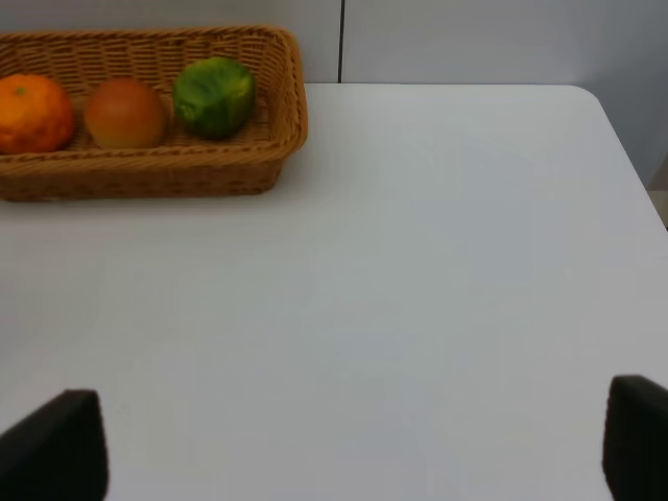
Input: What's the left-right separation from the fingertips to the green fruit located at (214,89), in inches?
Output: The off-center distance of the green fruit located at (214,89) from the gripper centerline is 3.9in left.
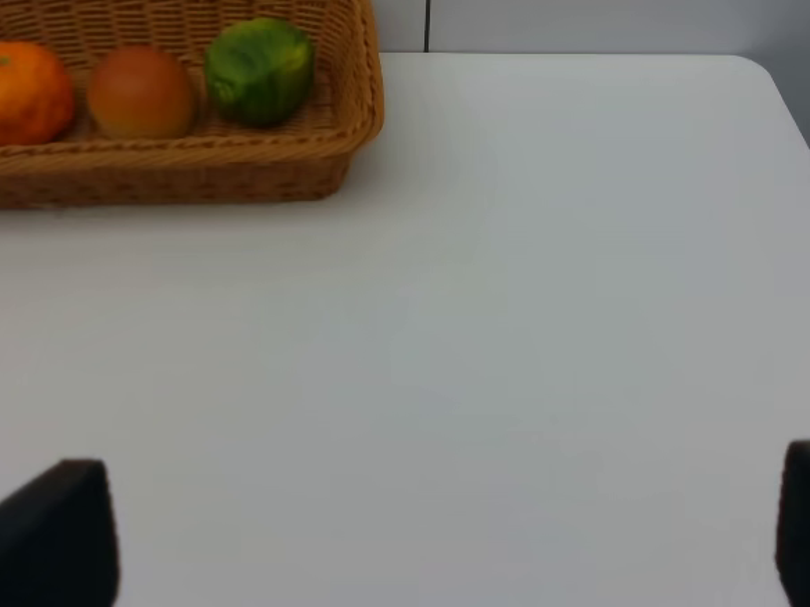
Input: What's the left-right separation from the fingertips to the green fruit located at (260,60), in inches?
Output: The off-center distance of the green fruit located at (260,60) from the gripper centerline is 3.9in left.
